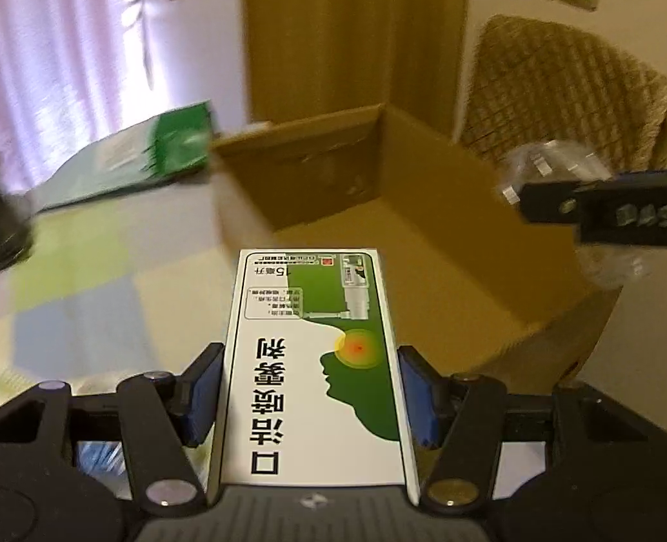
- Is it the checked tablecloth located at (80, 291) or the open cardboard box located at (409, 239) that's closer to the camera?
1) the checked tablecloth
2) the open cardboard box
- 1) the checked tablecloth
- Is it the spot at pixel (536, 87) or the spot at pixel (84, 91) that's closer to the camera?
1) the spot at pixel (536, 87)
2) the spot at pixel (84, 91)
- 1) the spot at pixel (536, 87)
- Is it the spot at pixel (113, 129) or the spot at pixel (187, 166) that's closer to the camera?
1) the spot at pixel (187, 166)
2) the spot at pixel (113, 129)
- 1) the spot at pixel (187, 166)
